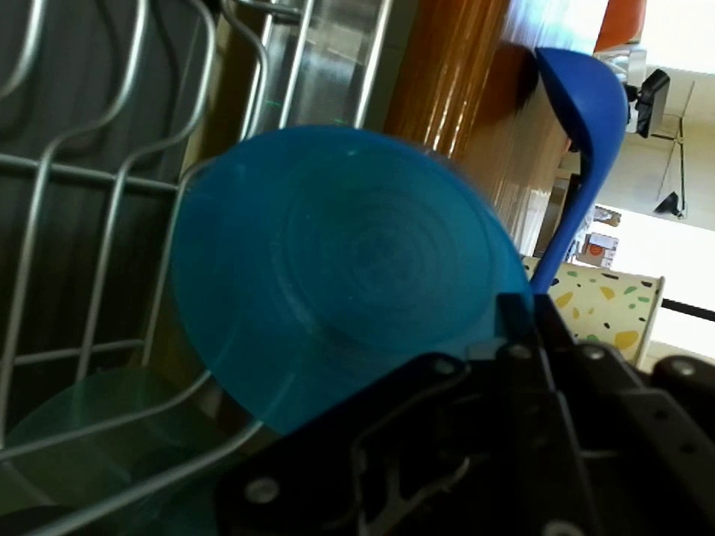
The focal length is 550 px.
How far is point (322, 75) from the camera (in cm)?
25.0
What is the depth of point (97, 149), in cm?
21.7
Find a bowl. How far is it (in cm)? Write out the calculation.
Position in the image: (347, 246)
Edge pixels: (179, 322), (482, 199)
Apparent span = √((482 − 179)² + (322 − 199)²) = 327 px
True span ≈ 11.8 cm
Depth = focal length × true span ÷ apparent span = 550 × 11.8 ÷ 327 = 19.8 cm
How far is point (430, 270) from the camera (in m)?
0.20
